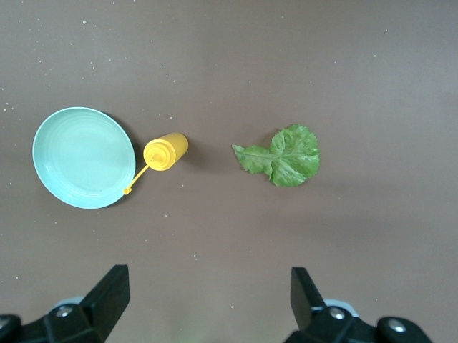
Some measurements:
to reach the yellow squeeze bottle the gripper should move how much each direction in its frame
left: 84 millimeters, up: 62 millimeters and forward: 240 millimeters
